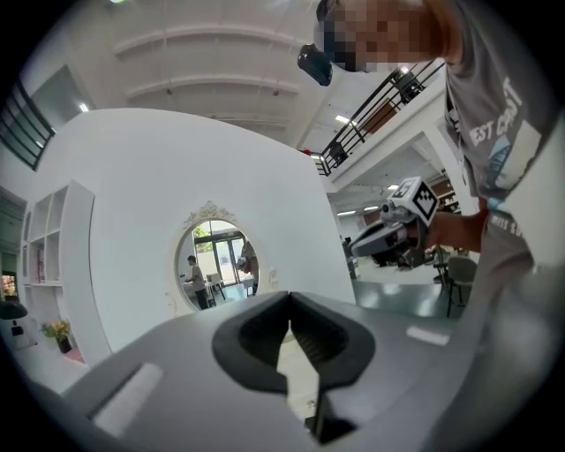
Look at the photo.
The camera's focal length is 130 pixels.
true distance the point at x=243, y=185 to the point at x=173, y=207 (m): 0.45
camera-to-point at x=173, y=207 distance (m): 0.64
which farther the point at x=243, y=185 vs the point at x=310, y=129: point at x=310, y=129
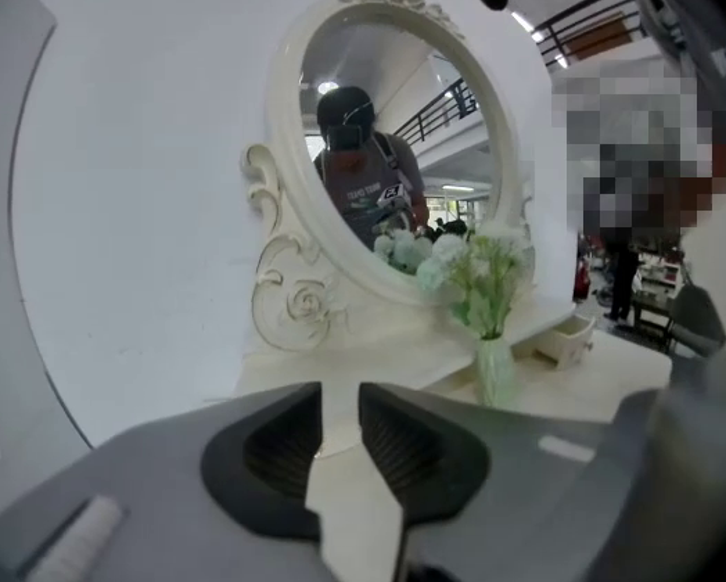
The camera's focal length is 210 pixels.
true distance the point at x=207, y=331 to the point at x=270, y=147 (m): 0.28
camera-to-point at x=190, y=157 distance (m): 0.19
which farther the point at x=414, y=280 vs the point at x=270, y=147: point at x=414, y=280
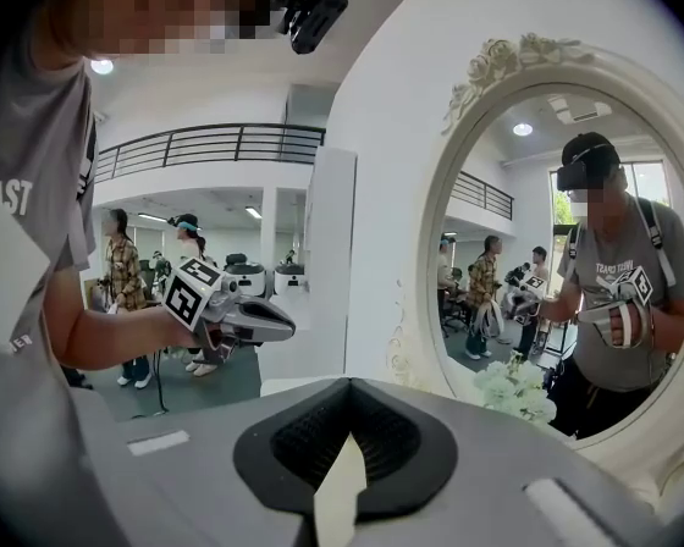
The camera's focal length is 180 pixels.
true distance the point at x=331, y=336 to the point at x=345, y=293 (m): 0.31
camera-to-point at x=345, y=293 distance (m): 1.20
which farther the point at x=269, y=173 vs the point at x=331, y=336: point at x=269, y=173
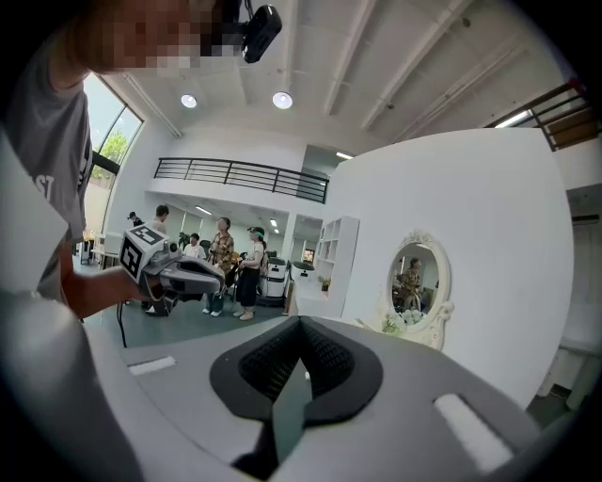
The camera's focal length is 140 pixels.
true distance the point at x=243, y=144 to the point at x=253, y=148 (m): 0.42
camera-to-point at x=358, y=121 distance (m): 4.23
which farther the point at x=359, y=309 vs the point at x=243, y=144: point at x=243, y=144
